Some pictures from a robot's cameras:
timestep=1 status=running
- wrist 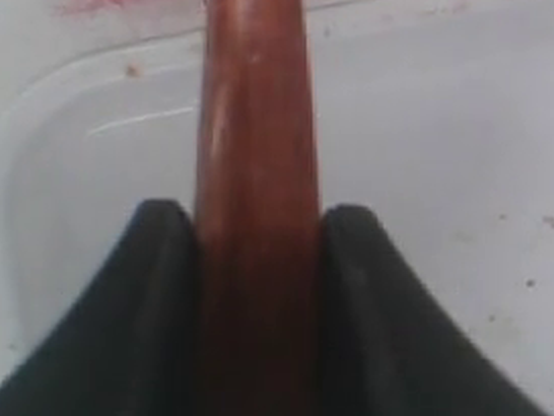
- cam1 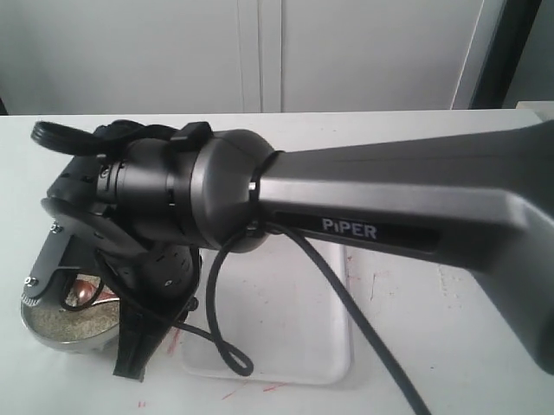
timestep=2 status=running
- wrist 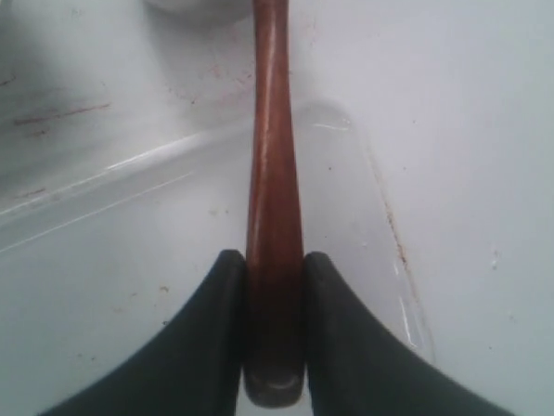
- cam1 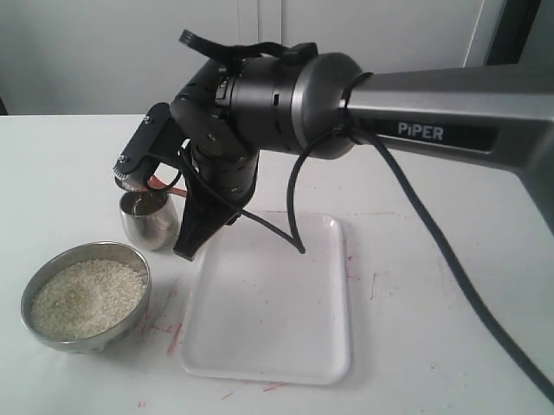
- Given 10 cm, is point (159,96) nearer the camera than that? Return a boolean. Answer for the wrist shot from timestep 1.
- False
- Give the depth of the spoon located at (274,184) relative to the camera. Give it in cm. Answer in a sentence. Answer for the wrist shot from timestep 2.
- The spoon located at (274,184) sits about 11.1 cm away.
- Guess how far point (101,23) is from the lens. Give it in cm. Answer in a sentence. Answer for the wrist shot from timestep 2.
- Point (101,23) sits about 21.7 cm away.
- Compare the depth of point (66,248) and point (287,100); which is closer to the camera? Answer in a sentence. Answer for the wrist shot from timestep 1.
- Point (287,100) is closer.
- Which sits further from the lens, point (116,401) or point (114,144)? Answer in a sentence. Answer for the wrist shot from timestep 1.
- Point (114,144) is further.
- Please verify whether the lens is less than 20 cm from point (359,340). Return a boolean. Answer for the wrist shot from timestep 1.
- True
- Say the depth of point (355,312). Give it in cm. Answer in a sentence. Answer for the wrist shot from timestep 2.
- It's roughly 8.9 cm from the lens.
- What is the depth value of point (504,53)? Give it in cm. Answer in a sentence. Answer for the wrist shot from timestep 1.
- The depth is 23.2 cm.
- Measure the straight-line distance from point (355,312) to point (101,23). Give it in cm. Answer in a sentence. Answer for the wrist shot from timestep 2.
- It's about 19.6 cm.
